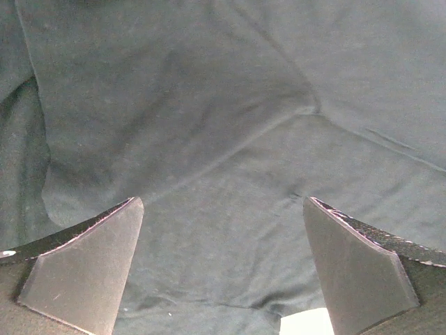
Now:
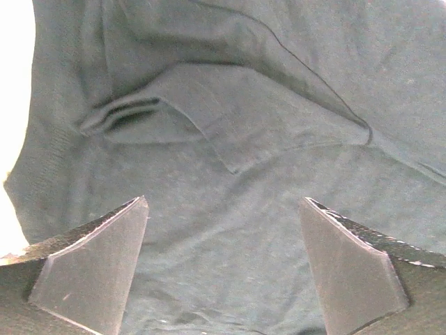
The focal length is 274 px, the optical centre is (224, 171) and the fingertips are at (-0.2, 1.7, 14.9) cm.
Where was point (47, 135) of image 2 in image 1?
out of view
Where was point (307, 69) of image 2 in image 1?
[259, 30]
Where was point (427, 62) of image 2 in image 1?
[374, 24]
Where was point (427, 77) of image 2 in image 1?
[374, 39]
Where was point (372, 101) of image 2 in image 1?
[323, 66]
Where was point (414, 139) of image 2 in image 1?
[362, 104]
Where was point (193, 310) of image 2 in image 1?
[156, 294]
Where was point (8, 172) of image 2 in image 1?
out of view
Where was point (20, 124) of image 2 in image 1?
out of view
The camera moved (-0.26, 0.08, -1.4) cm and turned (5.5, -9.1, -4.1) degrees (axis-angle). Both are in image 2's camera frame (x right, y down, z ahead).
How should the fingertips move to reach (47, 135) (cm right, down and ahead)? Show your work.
In image 1: out of view, so can't triangulate
Estimated depth ≈ 20.2 cm
Right of the camera ≈ -13.2 cm
Down from the camera ≈ -2.7 cm
Offset = (right, down, depth) - fingertips = (-13.2, -2.7, 20.2) - (-0.2, 1.7, 14.9) = (-13.0, -4.4, 5.3) cm
If I closed now, would that point be between the fingertips? no
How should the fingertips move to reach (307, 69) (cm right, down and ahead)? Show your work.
In image 1: (259, 30)
Lens distortion: small
Corrected for the turn = (259, 30) rotated by (-5.5, 9.1, 4.1) degrees = (311, 62)
Parallax in y = 62 - 69 = -7 px, too small to triangulate
Estimated depth ≈ 20.5 cm
Right of the camera = (x - centre x) × depth / focal length = (307 - 224) × 20.5 / 274 = 6.2 cm
Down from the camera = (y - centre y) × depth / focal length = (69 - 171) × 20.5 / 274 = -7.6 cm
Offset = (right, down, depth) - fingertips = (6.2, -7.6, 20.5) - (-0.2, 1.7, 14.9) = (6.4, -9.3, 5.6) cm
If I closed now, would that point be between the fingertips? no
